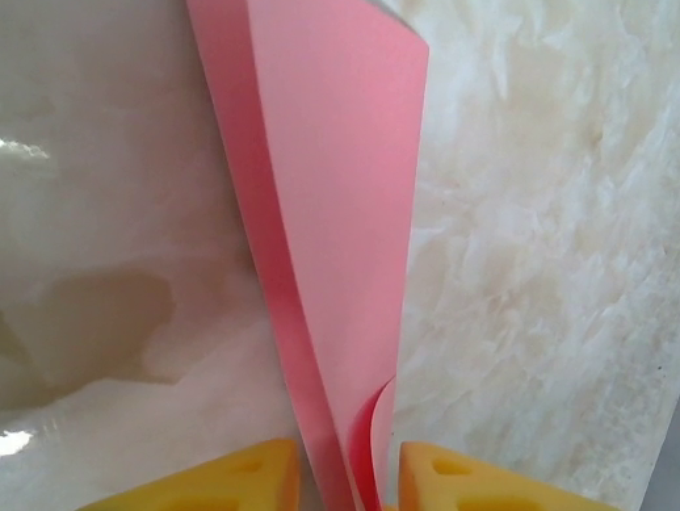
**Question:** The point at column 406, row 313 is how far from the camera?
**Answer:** approx. 16.6 cm

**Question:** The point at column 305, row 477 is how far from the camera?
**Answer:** approx. 15.5 cm

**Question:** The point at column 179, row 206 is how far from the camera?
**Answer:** approx. 10.6 cm

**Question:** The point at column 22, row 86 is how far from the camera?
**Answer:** approx. 8.3 cm

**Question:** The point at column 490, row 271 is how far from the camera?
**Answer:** approx. 19.6 cm

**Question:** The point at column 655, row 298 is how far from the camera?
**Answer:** approx. 35.9 cm

